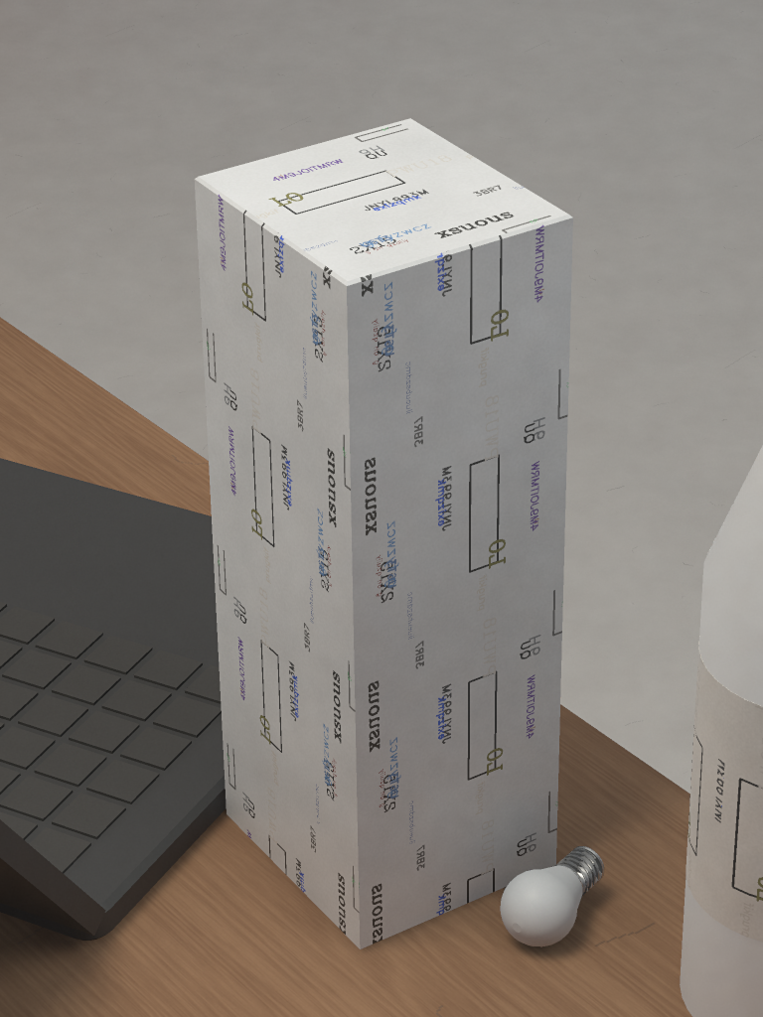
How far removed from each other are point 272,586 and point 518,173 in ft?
6.957

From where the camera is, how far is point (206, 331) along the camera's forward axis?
77.3cm

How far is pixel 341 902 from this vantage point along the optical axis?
0.810 m

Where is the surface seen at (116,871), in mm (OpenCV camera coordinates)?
(-77, 106, 822)

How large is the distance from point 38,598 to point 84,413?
0.482 ft

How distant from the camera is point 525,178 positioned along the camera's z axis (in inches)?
112.51

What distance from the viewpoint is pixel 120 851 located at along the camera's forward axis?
2.723ft

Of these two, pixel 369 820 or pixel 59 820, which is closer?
pixel 369 820

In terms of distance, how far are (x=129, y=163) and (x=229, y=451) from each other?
7.068ft

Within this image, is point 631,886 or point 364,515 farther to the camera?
point 631,886

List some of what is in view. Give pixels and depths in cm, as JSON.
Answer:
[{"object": "bulb", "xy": [549, 898], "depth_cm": 79.7}]

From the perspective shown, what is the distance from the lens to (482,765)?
2.632ft

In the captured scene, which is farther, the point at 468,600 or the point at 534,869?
the point at 534,869

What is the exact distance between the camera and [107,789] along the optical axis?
2.802 ft

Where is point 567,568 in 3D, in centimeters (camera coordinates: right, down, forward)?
(14.7, 4.8, 223.4)

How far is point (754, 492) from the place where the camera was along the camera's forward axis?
0.702m

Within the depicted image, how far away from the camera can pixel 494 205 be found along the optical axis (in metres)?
0.734

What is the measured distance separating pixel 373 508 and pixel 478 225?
7.8 centimetres
